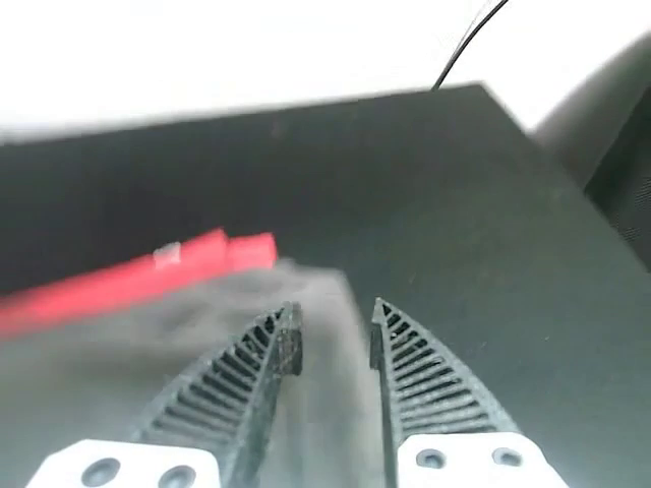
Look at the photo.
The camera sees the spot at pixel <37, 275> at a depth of 23 cm.
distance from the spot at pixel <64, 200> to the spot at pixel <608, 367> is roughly 31 cm
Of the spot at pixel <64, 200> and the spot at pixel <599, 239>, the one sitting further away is the spot at pixel <599, 239>.
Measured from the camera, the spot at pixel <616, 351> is 26 cm away.
